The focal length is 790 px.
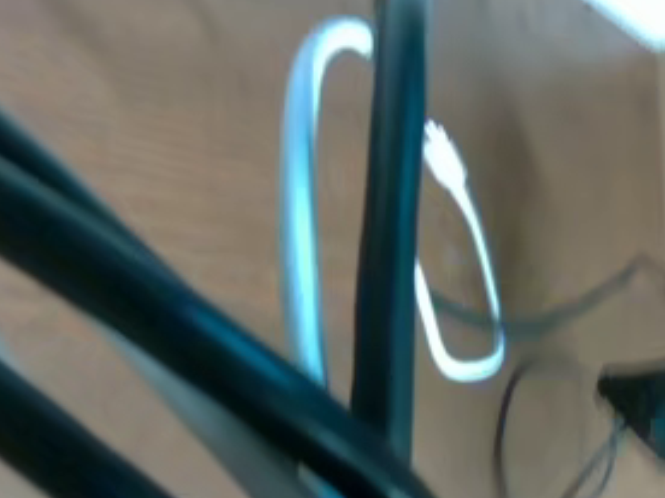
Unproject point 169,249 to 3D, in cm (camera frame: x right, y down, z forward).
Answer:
(-8.2, 0.1, 41.8)

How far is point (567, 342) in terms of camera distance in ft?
2.466

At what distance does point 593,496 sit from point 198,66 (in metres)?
0.583

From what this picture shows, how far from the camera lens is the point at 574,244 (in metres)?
0.781

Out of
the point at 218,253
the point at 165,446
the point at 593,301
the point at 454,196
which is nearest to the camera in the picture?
the point at 165,446

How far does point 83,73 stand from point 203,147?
73 millimetres

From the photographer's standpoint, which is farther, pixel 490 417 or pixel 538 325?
pixel 538 325

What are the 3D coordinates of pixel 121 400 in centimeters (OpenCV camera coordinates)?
(-10.0, 7.4, 38.7)

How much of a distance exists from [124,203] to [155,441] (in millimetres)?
119

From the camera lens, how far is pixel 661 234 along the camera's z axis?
0.982 m

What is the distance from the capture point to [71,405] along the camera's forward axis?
0.369 m

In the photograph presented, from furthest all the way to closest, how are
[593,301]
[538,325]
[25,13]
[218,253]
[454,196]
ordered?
[593,301] > [538,325] > [454,196] > [218,253] > [25,13]

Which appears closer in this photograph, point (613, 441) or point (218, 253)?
point (218, 253)

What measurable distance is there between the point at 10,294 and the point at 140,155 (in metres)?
0.098

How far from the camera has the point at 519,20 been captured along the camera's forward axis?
73.8 centimetres

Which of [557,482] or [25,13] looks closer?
[25,13]

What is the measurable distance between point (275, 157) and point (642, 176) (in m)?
0.624

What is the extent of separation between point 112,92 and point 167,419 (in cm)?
16.4

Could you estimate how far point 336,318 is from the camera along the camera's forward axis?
1.655 ft

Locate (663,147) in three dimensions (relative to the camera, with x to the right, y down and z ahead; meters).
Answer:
(0.443, -0.136, 1.012)

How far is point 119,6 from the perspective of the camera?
415 millimetres

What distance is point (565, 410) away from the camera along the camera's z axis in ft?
2.408

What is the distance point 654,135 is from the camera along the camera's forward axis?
99.5 cm
